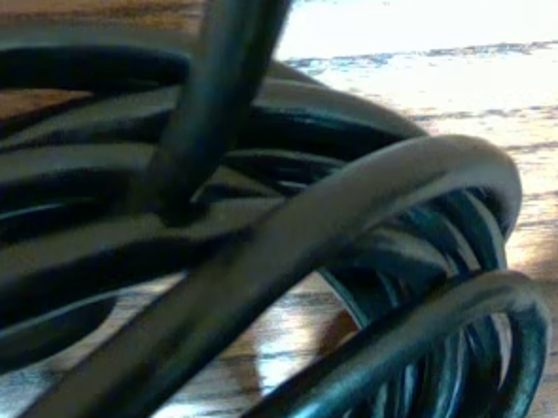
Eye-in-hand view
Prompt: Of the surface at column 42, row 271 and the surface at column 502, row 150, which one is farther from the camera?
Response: the surface at column 502, row 150

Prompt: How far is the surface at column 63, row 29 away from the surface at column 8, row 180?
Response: ~1.7 centimeters

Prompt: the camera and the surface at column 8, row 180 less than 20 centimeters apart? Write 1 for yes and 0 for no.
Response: 1

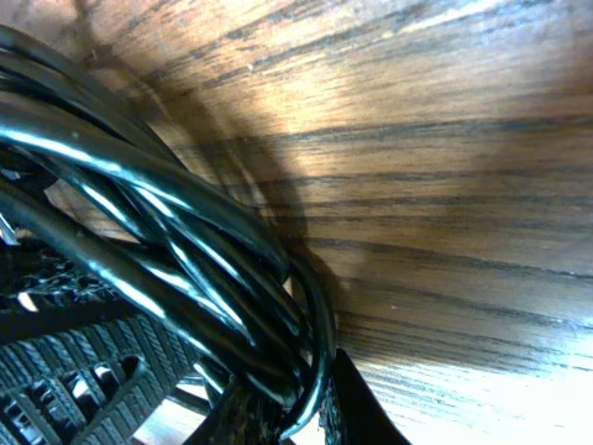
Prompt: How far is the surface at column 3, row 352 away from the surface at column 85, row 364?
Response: ~1.5 centimeters

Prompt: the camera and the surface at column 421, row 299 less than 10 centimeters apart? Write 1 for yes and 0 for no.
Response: 1

